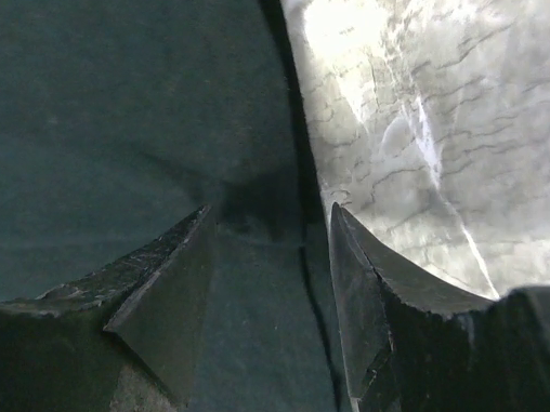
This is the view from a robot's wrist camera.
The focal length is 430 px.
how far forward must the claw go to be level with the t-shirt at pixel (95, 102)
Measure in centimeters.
around 3.5 cm
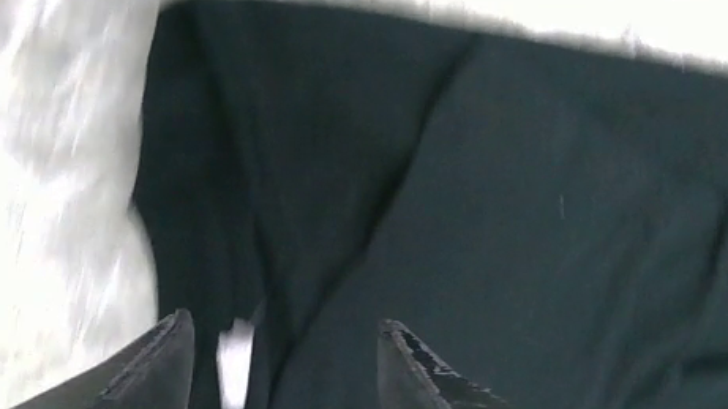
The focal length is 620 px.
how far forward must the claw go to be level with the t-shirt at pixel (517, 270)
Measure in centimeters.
around 9.1 cm
